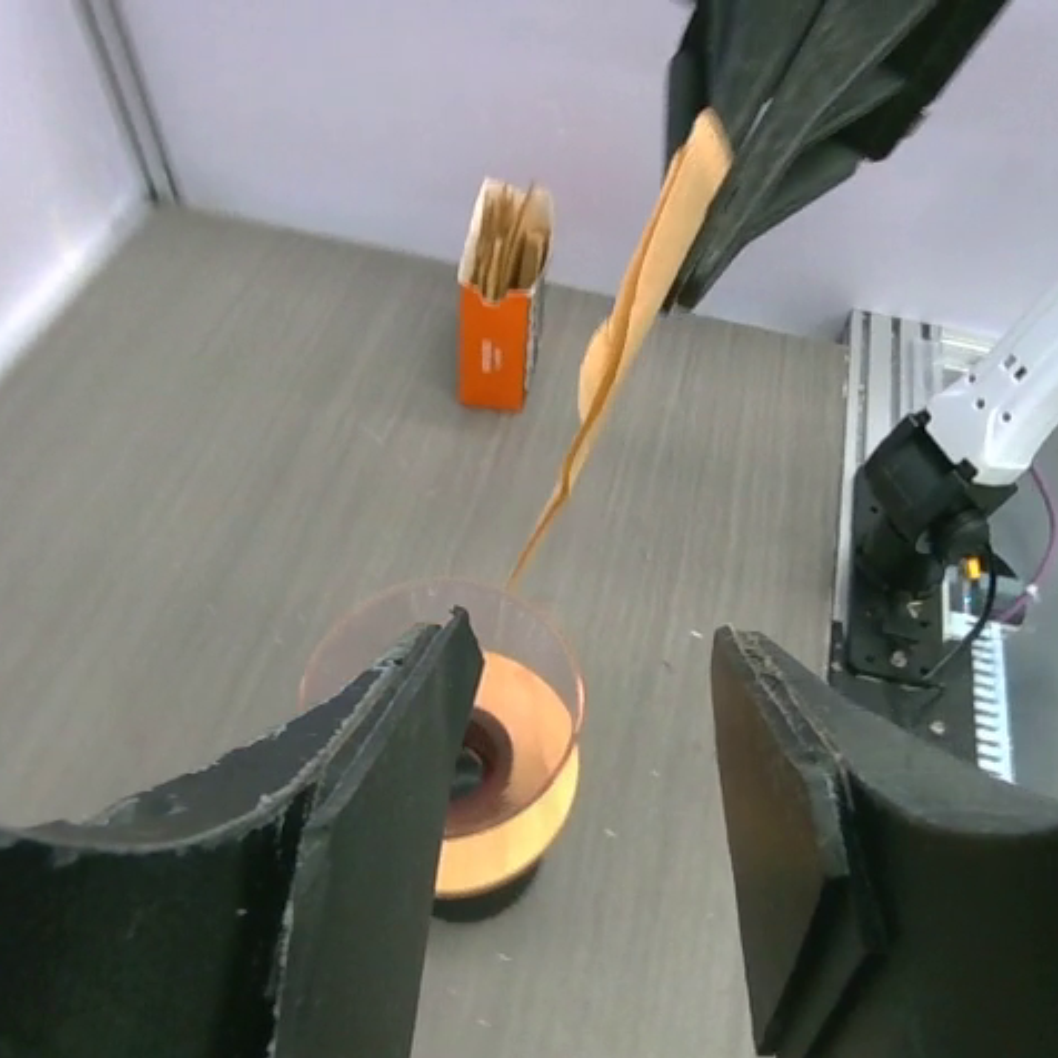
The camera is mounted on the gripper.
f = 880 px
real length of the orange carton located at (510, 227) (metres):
0.180
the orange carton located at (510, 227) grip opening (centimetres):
5.9
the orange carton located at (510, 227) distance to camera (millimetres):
682
